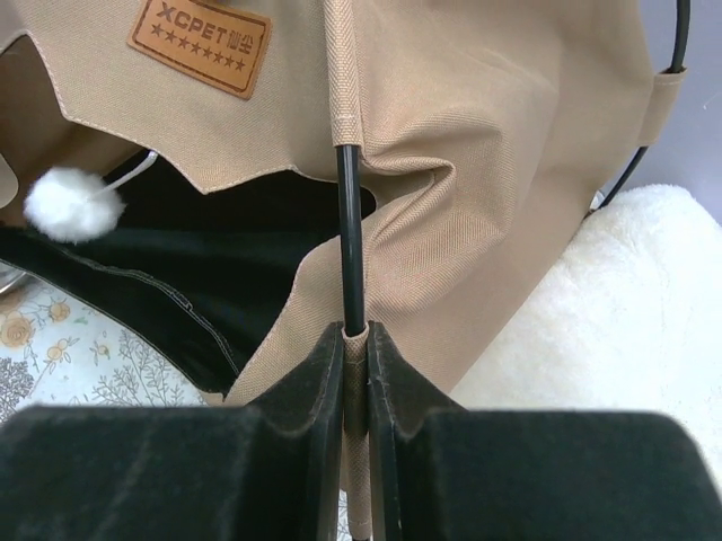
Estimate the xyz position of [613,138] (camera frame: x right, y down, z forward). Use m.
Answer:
(0.167, -0.091, 0.290)

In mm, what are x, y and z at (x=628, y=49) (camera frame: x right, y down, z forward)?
(149, -126, 243)

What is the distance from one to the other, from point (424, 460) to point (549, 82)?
0.770 ft

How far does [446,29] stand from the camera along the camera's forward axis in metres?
0.17

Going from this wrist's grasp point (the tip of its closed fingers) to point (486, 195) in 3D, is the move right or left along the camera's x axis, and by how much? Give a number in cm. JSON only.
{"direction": "right", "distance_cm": 4.7}

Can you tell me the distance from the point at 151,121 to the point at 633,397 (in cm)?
36.7

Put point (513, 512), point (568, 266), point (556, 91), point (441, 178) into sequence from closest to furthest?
point (513, 512) → point (441, 178) → point (556, 91) → point (568, 266)

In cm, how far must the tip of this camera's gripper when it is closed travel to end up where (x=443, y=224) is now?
4.9

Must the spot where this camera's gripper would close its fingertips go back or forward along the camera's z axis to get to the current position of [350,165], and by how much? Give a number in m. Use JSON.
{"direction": "back", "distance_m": 0.030}

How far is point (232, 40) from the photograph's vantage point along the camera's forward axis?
0.565ft

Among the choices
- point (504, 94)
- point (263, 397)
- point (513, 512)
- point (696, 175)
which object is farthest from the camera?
point (696, 175)

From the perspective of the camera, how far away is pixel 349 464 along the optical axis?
12.3 cm

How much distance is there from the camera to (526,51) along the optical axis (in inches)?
7.94

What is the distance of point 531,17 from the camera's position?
0.20 meters

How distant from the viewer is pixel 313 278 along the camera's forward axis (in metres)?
0.15

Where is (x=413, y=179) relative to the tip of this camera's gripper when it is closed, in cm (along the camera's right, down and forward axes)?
(1.9, -5.2, 0.4)

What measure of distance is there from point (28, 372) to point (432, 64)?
429 millimetres

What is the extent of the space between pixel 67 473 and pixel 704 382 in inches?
16.76

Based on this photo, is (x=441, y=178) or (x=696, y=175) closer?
(x=441, y=178)

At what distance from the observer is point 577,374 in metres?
0.34

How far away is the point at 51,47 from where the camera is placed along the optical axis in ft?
0.60

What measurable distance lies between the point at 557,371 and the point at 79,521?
35.5cm

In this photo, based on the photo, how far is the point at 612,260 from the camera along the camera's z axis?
372 millimetres

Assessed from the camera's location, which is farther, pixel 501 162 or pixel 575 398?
pixel 575 398

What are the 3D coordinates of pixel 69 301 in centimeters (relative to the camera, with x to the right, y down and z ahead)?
(-27.4, 2.4, 41.2)

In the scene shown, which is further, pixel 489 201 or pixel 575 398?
pixel 575 398

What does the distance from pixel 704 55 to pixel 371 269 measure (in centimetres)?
39.8
